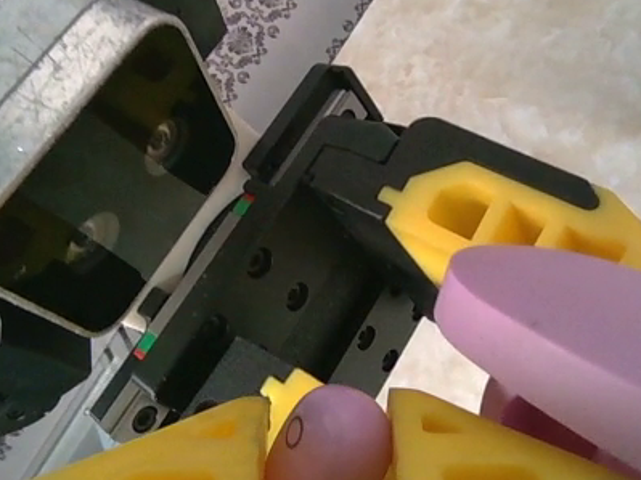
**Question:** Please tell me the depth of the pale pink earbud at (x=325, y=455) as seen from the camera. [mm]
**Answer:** 82 millimeters.

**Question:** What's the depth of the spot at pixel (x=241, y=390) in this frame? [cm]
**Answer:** 11.7 centimeters.

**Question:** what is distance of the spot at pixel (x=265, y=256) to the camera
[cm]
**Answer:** 13.3 centimeters.

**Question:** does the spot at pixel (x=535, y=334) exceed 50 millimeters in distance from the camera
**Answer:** Yes.

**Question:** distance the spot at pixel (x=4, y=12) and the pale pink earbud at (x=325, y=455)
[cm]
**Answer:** 7.1 centimeters.

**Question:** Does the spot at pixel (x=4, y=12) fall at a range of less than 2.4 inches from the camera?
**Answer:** No.

